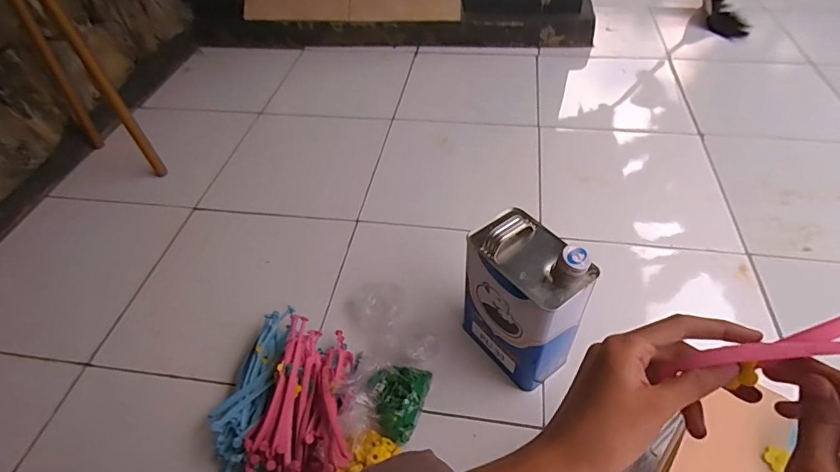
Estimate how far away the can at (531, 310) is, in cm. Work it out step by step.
Edge pixels: (521, 209), (522, 390)
Actual span ≈ 27.6 cm
Span in the image = √((522 − 521)² + (390 − 209)²) = 181 px
Focal length ≈ 460 px
Distance = focal length × actual span / span in the image = 460 × 27.6 / 181 = 70.1 cm
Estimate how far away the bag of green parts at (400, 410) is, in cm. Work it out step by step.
Edge pixels: (398, 365), (399, 445)
Actual span ≈ 12.5 cm
Span in the image = √((399 − 398)² + (445 − 365)²) = 80 px
Distance = focal length × actual span / span in the image = 460 × 12.5 / 80 = 71.9 cm
